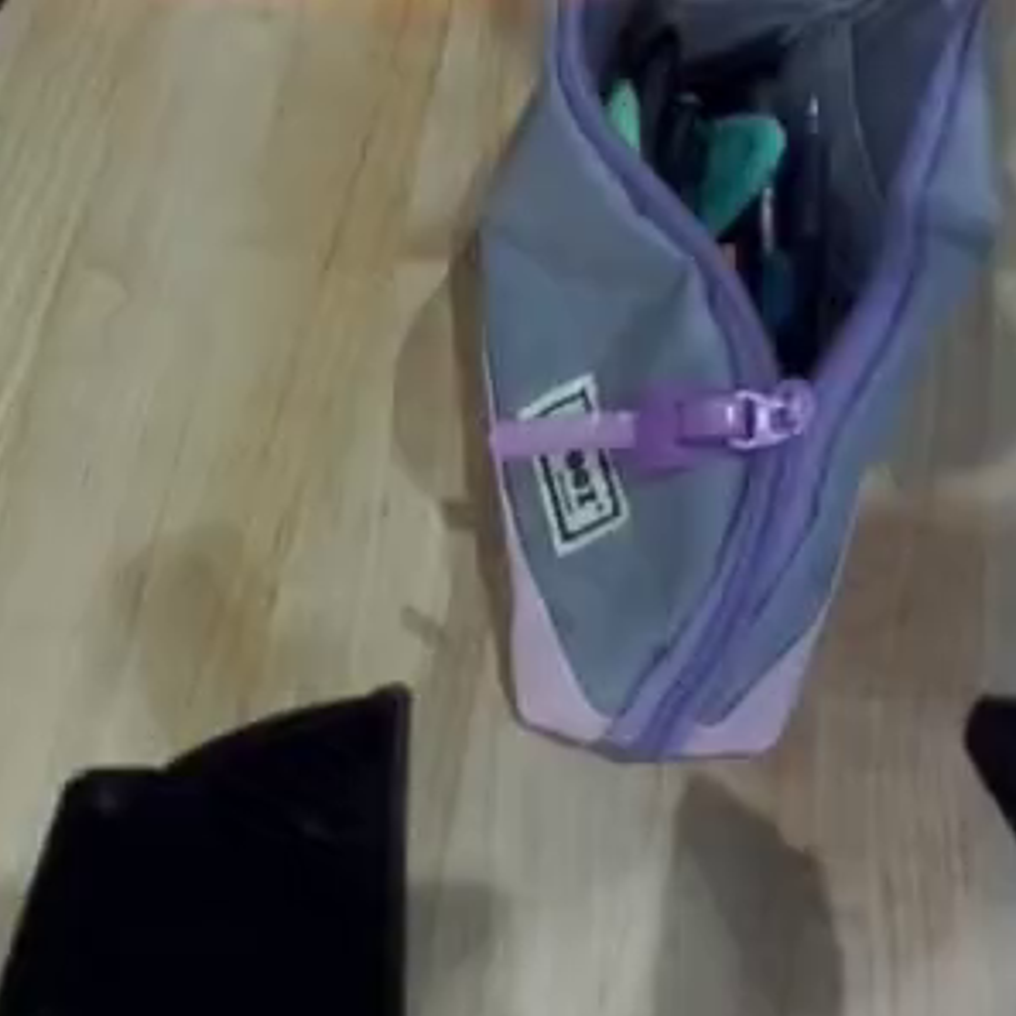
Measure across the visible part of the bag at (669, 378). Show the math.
Real span: about 10.2 cm
Opposite edges: (480, 378), (911, 378)
Apparent span = 911 - 480 = 431 px
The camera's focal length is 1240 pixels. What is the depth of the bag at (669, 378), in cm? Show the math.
Distance from the camera = focal length * real span / apparent span = 1240 * 10.2 / 431 = 29.3 cm
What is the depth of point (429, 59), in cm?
38.9
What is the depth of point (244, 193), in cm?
36.6
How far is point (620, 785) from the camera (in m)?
0.325
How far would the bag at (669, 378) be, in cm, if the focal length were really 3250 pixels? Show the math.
Distance from the camera = focal length * real span / apparent span = 3250 * 10.2 / 431 = 76.9 cm
